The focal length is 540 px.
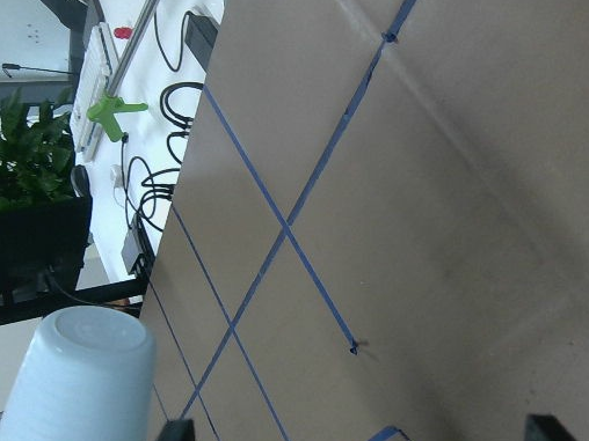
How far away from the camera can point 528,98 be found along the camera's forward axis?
34.5cm

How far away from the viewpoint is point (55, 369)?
271 mm

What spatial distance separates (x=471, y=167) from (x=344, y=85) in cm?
15.3

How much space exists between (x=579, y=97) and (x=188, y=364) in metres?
0.81

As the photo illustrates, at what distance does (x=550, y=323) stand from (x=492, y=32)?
0.20 m

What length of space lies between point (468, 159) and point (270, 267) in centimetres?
32.8

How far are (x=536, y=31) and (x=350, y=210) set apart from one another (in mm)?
231

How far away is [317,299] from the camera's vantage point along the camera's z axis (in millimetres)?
587

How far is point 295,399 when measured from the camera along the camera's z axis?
0.67 m

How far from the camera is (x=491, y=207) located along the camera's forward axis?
0.38 metres

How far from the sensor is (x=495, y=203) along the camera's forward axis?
378mm

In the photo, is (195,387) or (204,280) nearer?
(204,280)

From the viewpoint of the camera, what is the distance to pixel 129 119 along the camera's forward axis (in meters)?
1.21

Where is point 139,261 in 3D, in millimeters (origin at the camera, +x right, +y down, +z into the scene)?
(-359, 95, 1269)

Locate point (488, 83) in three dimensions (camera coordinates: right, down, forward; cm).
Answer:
(13.3, -9.4, 36.7)

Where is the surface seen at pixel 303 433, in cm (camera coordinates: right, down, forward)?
(1.1, 26.7, 66.8)

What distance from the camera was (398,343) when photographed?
490mm

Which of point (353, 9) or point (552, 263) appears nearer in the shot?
point (552, 263)

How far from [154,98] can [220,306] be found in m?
0.48

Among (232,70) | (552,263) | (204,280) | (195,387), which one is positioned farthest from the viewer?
(195,387)

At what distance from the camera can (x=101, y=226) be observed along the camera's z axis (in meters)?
1.57

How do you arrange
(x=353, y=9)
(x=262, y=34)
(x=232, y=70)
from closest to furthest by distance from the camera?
(x=353, y=9), (x=262, y=34), (x=232, y=70)

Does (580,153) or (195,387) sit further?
(195,387)
